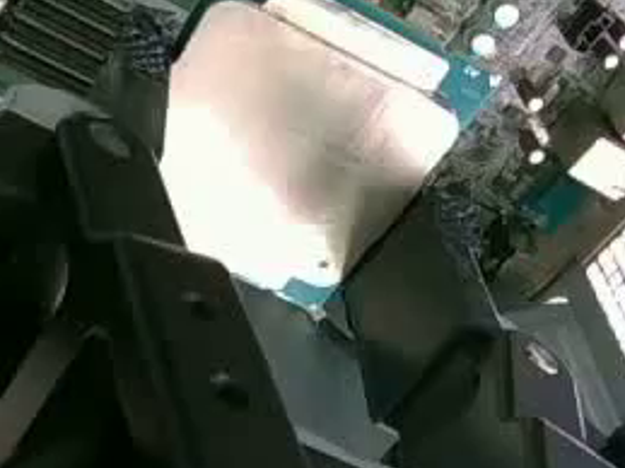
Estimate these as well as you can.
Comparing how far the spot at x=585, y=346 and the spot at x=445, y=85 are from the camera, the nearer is the spot at x=445, y=85.
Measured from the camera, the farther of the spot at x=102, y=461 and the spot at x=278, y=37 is the spot at x=278, y=37.
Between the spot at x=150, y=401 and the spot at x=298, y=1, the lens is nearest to the spot at x=150, y=401.
